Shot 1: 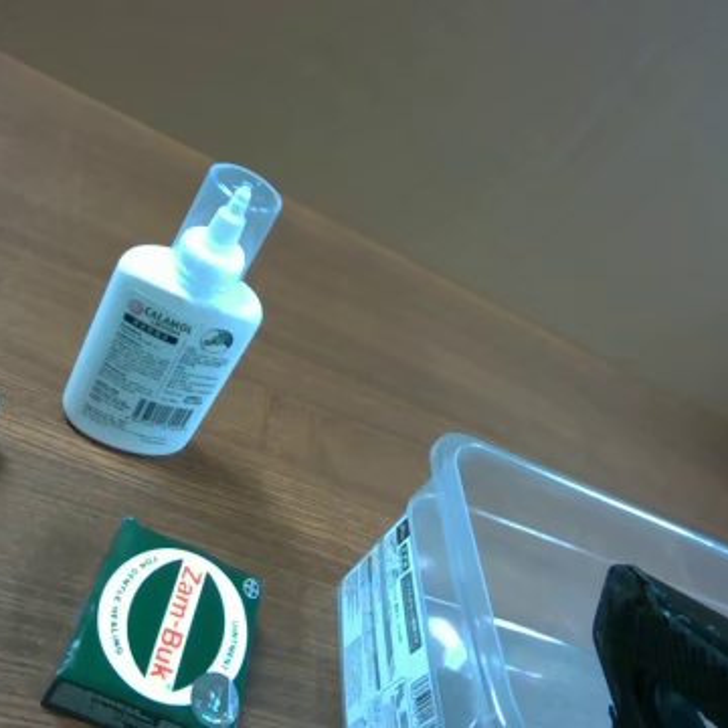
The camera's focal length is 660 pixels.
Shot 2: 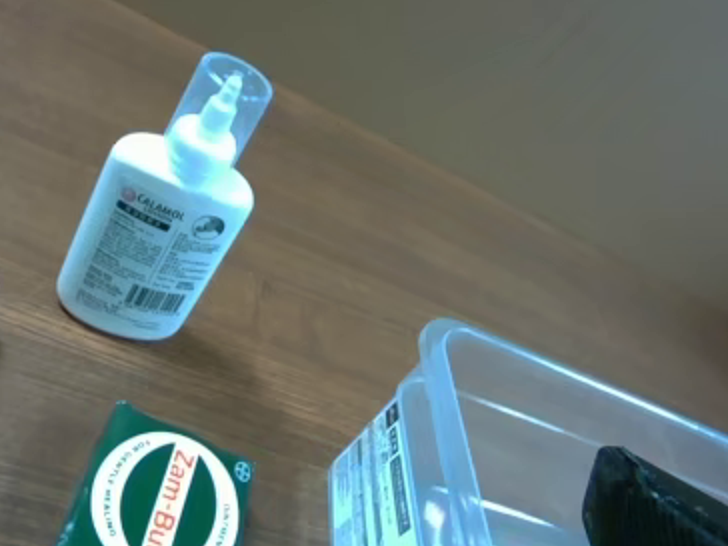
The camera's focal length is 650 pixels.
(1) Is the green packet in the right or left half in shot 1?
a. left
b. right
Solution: a.
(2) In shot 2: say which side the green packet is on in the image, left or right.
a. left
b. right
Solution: a.
